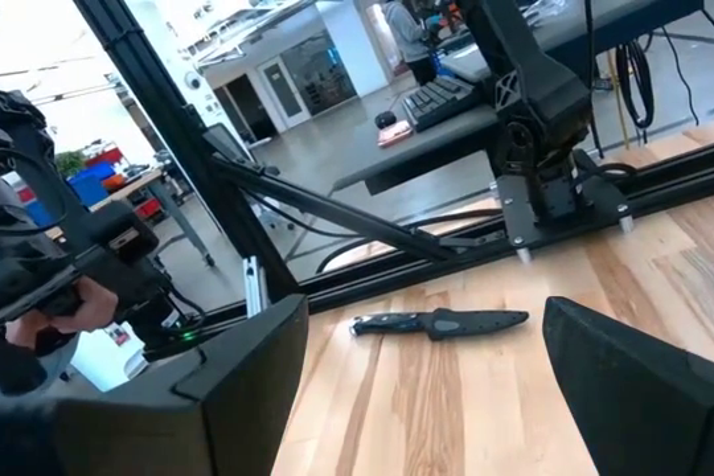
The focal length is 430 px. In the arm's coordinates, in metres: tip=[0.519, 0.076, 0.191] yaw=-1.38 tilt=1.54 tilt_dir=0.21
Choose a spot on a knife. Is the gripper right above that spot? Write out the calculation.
Knife: pixel (446, 323)
Going straight down, the gripper lands: below the picture
Offset right in the picture ≈ -0.032 m
Offset up in the picture ≈ 0.257 m
Picture right, in the arm's axes = (cos(yaw), sin(yaw)) = (cos(-1.38), sin(-1.38)) = (0.190, -0.982)
Picture up, in the arm's axes = (-sin(yaw), cos(yaw)) = (0.982, 0.190)
Move = offset right * picture right + offset up * picture up = -0.032 * (0.190, -0.982) + 0.257 * (0.982, 0.190) = (0.246, 0.080) m
New position = tip + move = (0.519, 0.076) + (0.246, 0.080) = (0.765, 0.156) m
Length of the move = sqrt(0.246^2 + 0.080^2) = 0.259 m
Lined up (within 0.02 m)? 0.259 >= 0.02, so no
